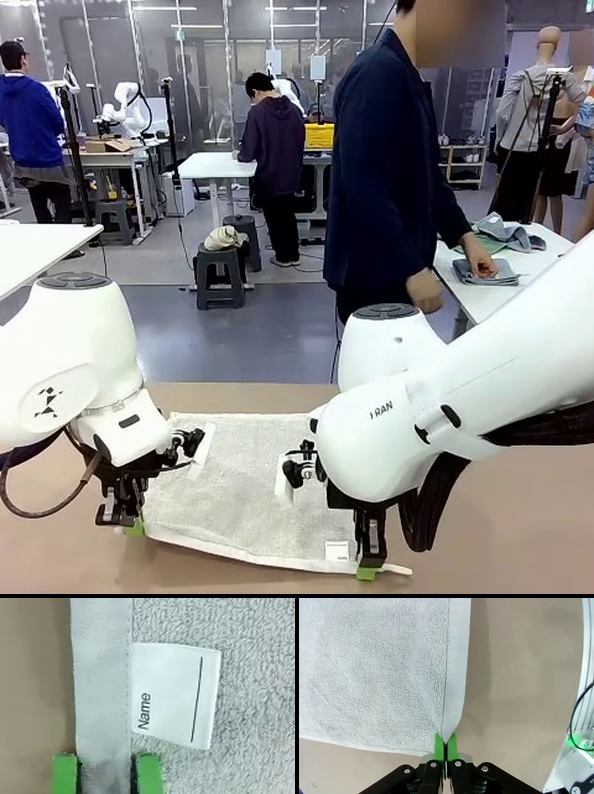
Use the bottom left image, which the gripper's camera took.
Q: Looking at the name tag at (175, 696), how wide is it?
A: 26 mm.
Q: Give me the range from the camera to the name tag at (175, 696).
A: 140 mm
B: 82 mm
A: A
